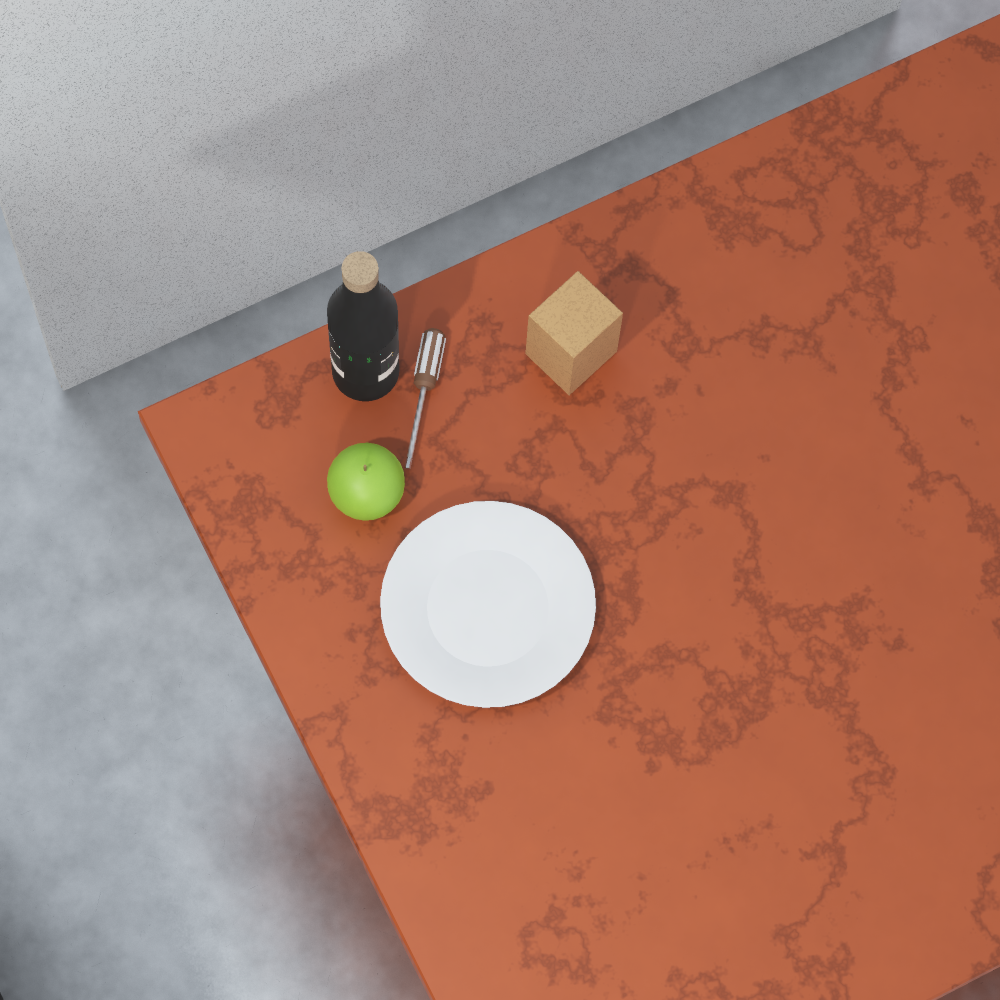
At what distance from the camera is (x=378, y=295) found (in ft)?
8.284

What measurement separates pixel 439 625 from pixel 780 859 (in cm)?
35.3

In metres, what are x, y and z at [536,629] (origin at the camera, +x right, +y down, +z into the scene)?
(0.031, 0.112, 2.626)

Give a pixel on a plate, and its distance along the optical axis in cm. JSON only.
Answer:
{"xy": [488, 604], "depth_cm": 263.2}

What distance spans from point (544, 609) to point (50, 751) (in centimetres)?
92.5

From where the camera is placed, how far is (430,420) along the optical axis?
269.0 cm

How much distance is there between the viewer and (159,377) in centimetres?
350.7

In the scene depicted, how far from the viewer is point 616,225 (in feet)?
9.033

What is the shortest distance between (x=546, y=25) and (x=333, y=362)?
731mm

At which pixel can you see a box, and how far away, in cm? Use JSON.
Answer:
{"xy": [573, 332], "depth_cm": 261.9}

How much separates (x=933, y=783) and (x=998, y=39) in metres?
0.712

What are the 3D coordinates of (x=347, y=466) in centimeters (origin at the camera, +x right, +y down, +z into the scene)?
(-13.1, -2.9, 261.1)

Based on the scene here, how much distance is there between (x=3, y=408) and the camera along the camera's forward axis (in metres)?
3.491

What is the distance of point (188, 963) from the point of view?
10.802 ft

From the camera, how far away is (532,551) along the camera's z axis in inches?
104.09

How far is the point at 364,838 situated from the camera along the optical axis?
256.9 centimetres

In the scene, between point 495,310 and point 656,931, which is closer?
point 656,931
